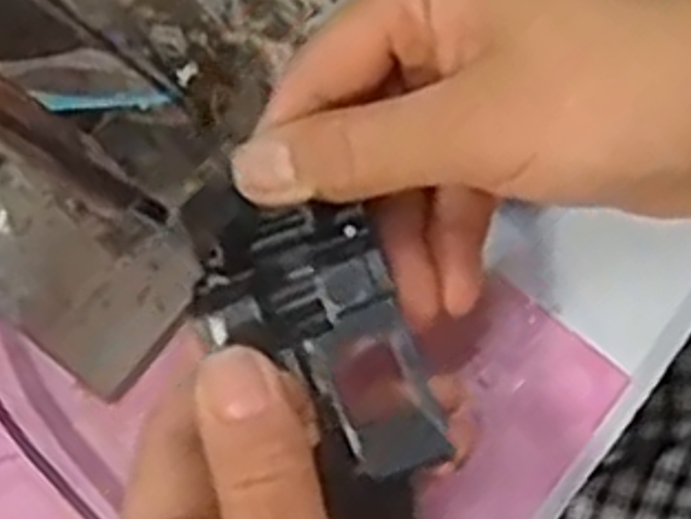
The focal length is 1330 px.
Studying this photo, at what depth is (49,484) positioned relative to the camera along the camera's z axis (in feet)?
1.198

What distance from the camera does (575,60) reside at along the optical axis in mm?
278

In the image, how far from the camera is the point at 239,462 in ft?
0.953

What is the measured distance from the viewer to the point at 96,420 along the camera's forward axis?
372 millimetres

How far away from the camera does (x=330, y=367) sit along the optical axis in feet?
0.996

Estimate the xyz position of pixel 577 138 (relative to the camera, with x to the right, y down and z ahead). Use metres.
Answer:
(0.049, -0.026, 0.279)

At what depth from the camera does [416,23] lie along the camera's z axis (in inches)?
11.51

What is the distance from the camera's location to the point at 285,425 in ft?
0.962

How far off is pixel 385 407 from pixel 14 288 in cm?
11.7

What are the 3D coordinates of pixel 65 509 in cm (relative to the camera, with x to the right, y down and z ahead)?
(-7.2, 6.4, 36.4)

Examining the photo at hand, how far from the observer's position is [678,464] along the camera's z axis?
449 millimetres

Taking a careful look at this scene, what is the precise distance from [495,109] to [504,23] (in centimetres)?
1.9

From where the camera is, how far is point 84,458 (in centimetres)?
36.8

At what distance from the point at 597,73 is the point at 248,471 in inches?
4.40

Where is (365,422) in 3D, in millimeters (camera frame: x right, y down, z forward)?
(5, 36, 301)

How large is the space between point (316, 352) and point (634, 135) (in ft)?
0.283
